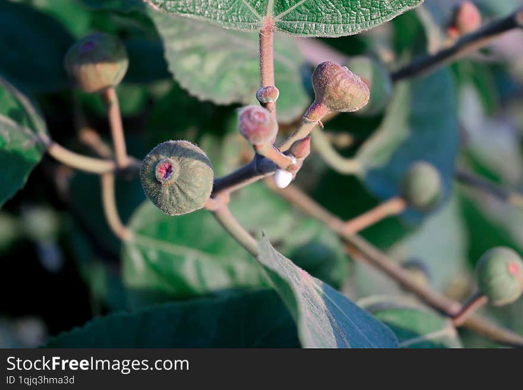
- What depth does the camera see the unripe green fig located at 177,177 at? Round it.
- I'd estimate 32 centimeters.
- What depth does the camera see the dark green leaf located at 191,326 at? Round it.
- I'd estimate 39 centimeters.
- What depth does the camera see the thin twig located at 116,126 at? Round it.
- I'd estimate 40 centimeters.
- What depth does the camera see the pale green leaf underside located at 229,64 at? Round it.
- I'd estimate 43 centimeters.
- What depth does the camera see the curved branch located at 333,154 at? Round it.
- I'd estimate 49 centimeters.
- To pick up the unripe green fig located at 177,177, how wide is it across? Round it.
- About 3 centimeters, judging by the image.
